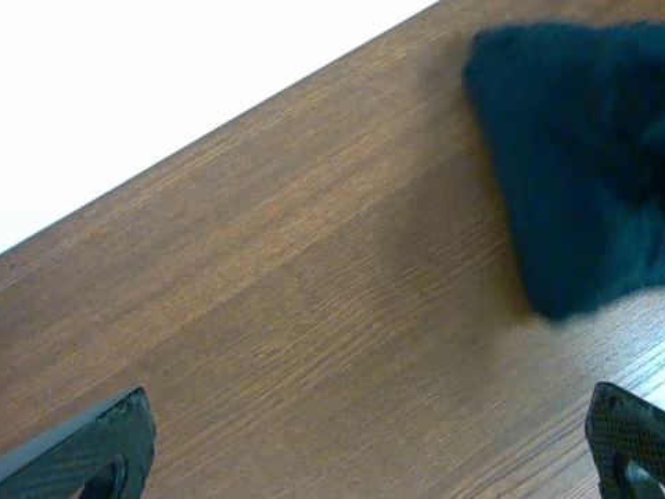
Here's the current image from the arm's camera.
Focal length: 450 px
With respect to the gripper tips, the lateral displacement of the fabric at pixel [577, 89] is 7.3in right.
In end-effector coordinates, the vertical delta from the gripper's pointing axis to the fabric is 1.0in up.
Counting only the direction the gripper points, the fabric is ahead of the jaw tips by 14.2in.
